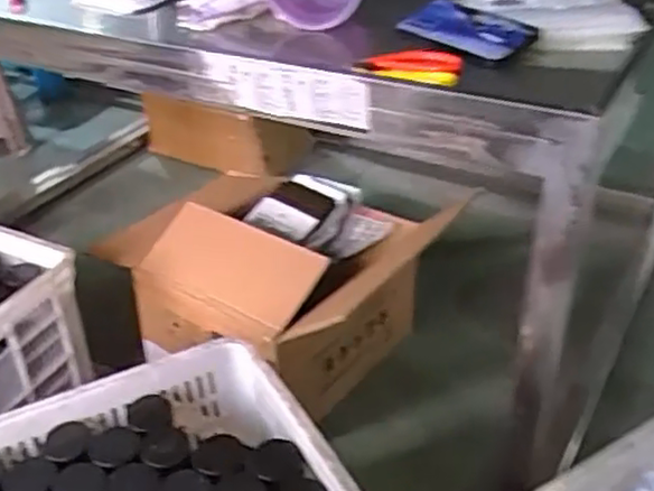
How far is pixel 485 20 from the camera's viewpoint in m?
0.849

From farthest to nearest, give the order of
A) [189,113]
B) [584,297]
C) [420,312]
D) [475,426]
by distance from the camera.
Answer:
[189,113], [420,312], [584,297], [475,426]

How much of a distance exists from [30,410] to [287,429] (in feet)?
1.084

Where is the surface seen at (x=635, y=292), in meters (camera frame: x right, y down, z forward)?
(0.602, 0.090, 1.547)

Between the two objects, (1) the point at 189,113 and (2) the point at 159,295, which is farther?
(1) the point at 189,113

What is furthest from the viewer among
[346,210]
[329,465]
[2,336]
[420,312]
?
[420,312]

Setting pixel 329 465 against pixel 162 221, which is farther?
pixel 162 221

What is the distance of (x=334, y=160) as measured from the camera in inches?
81.73

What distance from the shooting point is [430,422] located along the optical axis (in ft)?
4.325

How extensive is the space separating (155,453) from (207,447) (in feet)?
0.214

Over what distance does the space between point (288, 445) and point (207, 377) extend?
177 millimetres

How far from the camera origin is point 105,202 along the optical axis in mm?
2014

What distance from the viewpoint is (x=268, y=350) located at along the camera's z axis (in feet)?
3.810

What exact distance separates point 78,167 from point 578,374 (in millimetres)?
1483

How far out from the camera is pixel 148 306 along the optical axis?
1.328m

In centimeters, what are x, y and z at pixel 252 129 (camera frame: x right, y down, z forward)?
(-19.8, -30.6, 196.0)

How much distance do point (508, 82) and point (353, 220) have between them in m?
0.605

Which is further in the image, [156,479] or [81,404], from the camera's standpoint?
[81,404]

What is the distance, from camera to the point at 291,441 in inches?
36.07

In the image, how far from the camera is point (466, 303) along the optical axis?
1710 mm

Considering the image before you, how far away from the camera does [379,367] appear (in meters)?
1.409

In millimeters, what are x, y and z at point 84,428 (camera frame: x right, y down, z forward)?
(-321, 242, 971)

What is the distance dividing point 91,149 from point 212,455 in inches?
58.90
